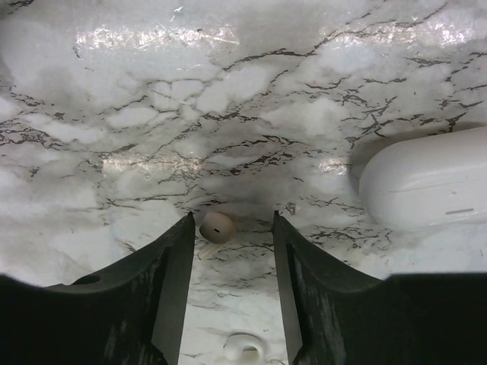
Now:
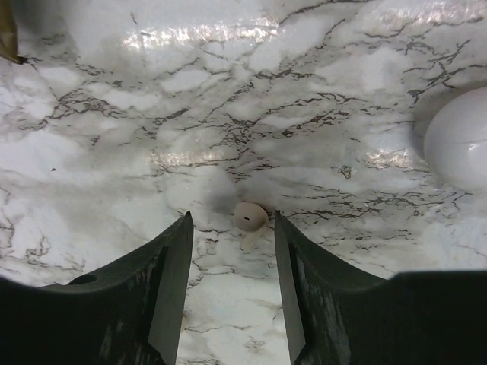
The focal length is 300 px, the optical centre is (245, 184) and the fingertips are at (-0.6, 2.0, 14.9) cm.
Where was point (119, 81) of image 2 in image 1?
[60, 114]
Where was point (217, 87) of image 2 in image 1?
[165, 125]
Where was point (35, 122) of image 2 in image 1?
out of view
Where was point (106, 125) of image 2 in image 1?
[47, 156]
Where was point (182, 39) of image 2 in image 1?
[128, 77]
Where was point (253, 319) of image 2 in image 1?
[204, 347]
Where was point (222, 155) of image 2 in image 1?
[171, 190]
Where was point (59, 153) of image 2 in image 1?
out of view
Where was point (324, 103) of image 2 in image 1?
[269, 145]
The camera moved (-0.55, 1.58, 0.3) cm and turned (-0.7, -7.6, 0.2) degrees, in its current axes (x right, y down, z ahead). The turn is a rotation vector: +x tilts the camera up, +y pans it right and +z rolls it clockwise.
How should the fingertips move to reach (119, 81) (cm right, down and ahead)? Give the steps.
In image 1: (60, 114)
Lens distortion: small
Corrected for the turn = (60, 114) rotated by (0.7, 7.6, -0.2) degrees = (110, 116)
Disparity in y = 116 - 81 = 35 px
Pixels from centre = 116 - 184 = -68 px
Depth = (focal length * move down - pixels from centre * move ahead) / disparity = (300 * 1.58 - (-68) * 0.3) / 35 = (474 - (-20.4)) / 35 = 494.4 / 35 = 14.1 cm
Right of the camera = (x - centre x) * depth / focal length = (119 - 245) * 14.1 / 300 = -5.9 cm
Down from the camera = (y - centre y) * depth / focal length = (81 - 184) * 14.1 / 300 = -4.8 cm
From the fingertips = (right, down, depth) - fingertips = (-5.9, -4.8, 14.1) - (-0.6, 2.0, 14.9) = (-5.3, -6.8, -0.8) cm
Between the fingers? no
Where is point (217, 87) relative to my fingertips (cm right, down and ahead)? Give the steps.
In image 1: (165, 125)
Lens distortion: small
Corrected for the turn = (165, 125) rotated by (0.7, 7.6, -0.2) degrees = (206, 123)
Disparity in y = 123 - 87 = 36 px
Pixels from centre = 123 - 184 = -61 px
Depth = (focal length * move down - pixels from centre * move ahead) / disparity = (300 * 1.58 - (-61) * 0.3) / 36 = (474 - (-18.3)) / 36 = 492.3 / 36 = 13.7 cm
Right of the camera = (x - centre x) * depth / focal length = (217 - 245) * 13.7 / 300 = -1.3 cm
Down from the camera = (y - centre y) * depth / focal length = (87 - 184) * 13.7 / 300 = -4.4 cm
From the fingertips = (right, down, depth) - fingertips = (-1.3, -4.4, 13.7) - (-0.6, 2.0, 14.9) = (-0.7, -6.4, -1.2) cm
Between the fingers? no
